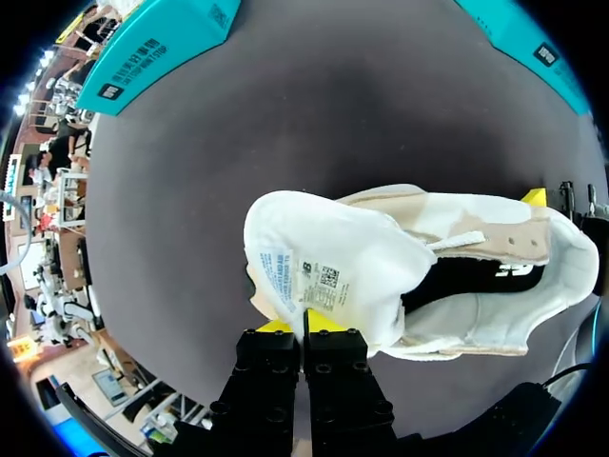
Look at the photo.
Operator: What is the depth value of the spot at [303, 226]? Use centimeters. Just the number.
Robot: 10.8
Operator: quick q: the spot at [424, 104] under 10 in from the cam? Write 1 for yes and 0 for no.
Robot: 1
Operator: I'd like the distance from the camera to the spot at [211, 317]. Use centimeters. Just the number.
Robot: 21.3
